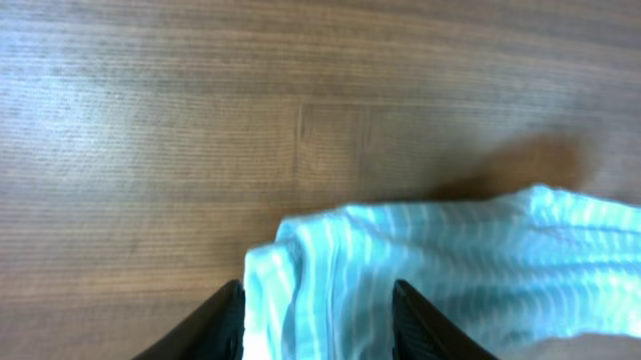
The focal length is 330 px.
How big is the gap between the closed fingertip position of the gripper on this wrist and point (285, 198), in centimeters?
7.9

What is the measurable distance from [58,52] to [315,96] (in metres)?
0.112

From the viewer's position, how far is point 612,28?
200 millimetres

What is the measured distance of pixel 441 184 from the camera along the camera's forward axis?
0.617ft

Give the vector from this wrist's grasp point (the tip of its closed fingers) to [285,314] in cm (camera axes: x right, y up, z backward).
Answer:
(-1.7, -3.2, -6.4)

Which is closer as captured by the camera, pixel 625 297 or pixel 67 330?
pixel 67 330

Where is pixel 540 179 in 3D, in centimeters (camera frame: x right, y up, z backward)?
(13.9, 0.1, -20.5)

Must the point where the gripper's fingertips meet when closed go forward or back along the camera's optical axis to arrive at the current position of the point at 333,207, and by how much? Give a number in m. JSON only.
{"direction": "forward", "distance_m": 0.079}

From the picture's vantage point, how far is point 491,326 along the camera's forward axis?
0.192 m

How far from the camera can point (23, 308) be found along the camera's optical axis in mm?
147

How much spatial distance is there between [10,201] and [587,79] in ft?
1.039

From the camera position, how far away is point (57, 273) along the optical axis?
148 mm

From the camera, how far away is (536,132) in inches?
7.82

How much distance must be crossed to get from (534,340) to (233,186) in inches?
8.65

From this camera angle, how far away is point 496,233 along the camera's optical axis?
19.3 cm

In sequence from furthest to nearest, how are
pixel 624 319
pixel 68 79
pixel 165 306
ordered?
pixel 624 319, pixel 165 306, pixel 68 79

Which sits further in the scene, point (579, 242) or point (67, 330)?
point (579, 242)

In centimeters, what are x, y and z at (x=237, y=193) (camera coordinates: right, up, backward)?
(-4.2, -0.6, -16.2)

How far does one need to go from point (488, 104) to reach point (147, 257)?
0.201 metres

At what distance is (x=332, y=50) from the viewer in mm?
162

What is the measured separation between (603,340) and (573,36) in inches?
8.69

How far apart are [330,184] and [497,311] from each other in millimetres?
127

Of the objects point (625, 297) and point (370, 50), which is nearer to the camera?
point (370, 50)

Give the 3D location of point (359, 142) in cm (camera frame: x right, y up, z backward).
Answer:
(2.0, 2.0, -17.3)

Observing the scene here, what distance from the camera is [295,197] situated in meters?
0.169

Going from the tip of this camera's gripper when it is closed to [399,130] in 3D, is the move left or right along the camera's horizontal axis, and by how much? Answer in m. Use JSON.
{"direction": "right", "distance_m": 0.043}

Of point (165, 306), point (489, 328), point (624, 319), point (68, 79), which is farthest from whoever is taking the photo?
point (624, 319)
